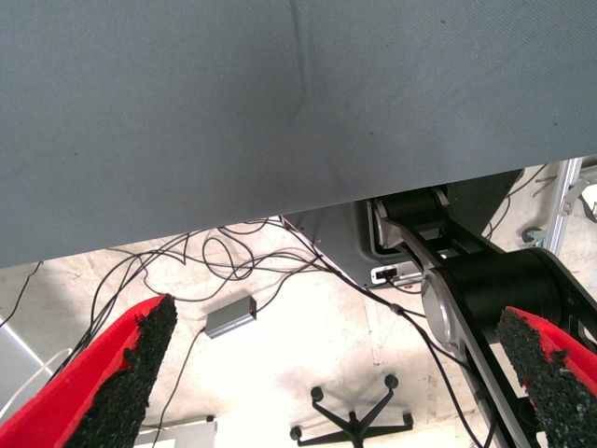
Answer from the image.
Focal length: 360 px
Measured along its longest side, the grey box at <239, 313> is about 0.7 feet.
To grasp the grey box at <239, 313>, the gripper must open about 0.3 feet.
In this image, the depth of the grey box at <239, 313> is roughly 4.6 feet.
